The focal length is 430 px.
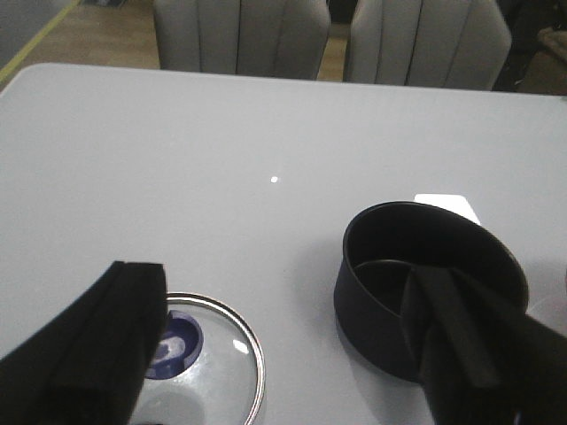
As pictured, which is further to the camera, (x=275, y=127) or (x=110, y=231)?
(x=275, y=127)

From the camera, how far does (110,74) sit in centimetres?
80.5

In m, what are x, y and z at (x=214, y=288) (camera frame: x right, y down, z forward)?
(-0.073, 0.100, 0.457)

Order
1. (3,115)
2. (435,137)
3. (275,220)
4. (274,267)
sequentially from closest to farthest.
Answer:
1. (274,267)
2. (275,220)
3. (3,115)
4. (435,137)

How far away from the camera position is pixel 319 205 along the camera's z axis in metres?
0.580

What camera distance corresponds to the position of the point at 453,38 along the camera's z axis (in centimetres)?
123.6

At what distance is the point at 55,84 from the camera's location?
0.752 metres

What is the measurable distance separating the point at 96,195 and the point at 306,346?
32.3 cm

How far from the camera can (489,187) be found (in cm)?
65.9

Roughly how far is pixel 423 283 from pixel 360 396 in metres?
0.330

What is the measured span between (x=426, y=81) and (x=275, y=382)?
1.129 meters

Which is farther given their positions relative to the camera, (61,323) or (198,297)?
(198,297)

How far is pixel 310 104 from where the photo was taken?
0.805m

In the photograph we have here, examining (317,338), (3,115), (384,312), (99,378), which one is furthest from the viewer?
(3,115)

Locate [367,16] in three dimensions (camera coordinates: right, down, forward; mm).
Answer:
(217, -461, 1143)

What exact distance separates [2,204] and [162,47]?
707mm

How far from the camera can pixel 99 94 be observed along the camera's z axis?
74.6 cm

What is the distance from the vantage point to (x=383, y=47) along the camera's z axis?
1231 mm

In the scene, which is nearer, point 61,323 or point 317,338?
point 61,323

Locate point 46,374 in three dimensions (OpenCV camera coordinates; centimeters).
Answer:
(-3.6, 2.8, 6.7)

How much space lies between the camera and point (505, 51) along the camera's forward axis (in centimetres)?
118.5

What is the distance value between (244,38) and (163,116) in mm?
596
